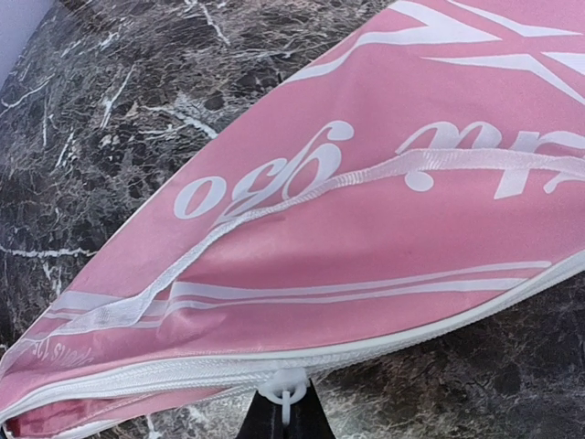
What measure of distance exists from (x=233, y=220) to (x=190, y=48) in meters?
0.163

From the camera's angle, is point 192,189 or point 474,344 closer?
point 474,344

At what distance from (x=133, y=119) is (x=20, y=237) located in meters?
0.194

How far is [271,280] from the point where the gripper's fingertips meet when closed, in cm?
6.9

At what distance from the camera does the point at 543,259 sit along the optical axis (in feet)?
0.398

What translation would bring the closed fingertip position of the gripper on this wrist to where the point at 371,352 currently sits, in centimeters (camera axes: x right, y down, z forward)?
(3.9, 0.8, 3.6)

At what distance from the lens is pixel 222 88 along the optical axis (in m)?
0.208

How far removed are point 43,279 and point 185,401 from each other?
18.8cm

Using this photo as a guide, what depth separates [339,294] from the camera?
0.479ft

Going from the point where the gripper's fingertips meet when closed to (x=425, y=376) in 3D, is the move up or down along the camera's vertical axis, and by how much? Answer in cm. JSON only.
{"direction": "down", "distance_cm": 2.5}

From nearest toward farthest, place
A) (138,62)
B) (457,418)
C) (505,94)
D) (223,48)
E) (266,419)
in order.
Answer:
(266,419) → (457,418) → (505,94) → (223,48) → (138,62)

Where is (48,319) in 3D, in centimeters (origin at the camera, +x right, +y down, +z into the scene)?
(-18.9, 8.0, 19.4)

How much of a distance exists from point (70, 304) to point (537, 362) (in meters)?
0.302

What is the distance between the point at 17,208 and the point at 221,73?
11.19 inches

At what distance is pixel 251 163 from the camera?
18.7 centimetres

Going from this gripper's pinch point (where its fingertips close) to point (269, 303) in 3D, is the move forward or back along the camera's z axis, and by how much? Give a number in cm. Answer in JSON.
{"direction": "forward", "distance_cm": 5.9}

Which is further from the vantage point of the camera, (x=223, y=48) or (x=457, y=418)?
(x=223, y=48)

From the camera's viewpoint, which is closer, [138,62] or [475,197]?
[475,197]

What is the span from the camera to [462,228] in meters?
0.139

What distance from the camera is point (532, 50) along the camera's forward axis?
14.5 centimetres

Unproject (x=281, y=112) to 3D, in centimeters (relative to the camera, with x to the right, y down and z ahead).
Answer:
(-0.2, -6.7, 18.8)

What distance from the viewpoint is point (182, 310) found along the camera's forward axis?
165 millimetres

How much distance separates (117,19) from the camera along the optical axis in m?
0.297

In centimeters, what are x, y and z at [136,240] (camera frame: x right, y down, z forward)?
(-10.0, 1.3, 19.6)

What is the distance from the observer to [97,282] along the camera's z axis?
0.194 meters

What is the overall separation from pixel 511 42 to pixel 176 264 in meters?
0.268

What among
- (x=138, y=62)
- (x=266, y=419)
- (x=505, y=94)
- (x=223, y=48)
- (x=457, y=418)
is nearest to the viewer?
(x=266, y=419)
